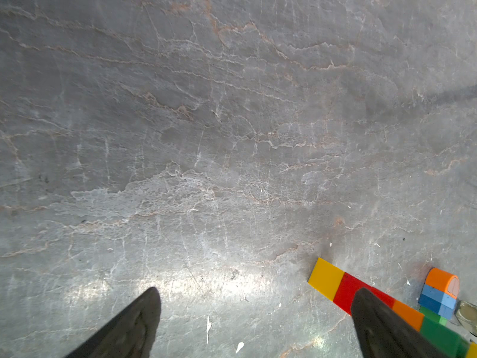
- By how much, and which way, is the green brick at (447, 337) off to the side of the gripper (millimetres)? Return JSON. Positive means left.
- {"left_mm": -122}
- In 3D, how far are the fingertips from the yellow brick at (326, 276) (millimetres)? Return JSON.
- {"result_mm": 160}
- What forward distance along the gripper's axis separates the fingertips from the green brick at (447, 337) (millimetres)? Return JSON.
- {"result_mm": 9}
